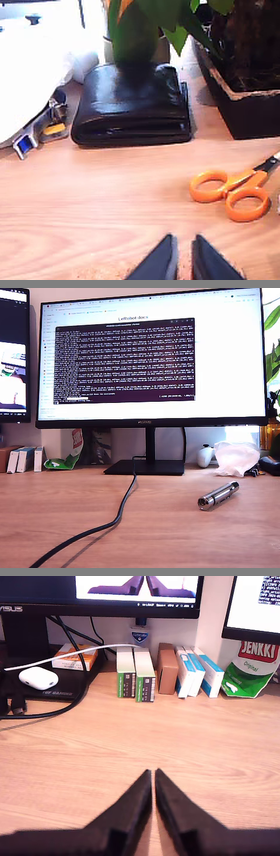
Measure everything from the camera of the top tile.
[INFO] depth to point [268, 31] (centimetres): 45.7
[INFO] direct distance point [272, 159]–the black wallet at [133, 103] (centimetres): 12.1
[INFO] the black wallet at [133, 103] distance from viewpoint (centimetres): 44.0
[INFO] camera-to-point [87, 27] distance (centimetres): 57.8
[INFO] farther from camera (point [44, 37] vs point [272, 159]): point [44, 37]
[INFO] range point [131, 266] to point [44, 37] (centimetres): 24.2
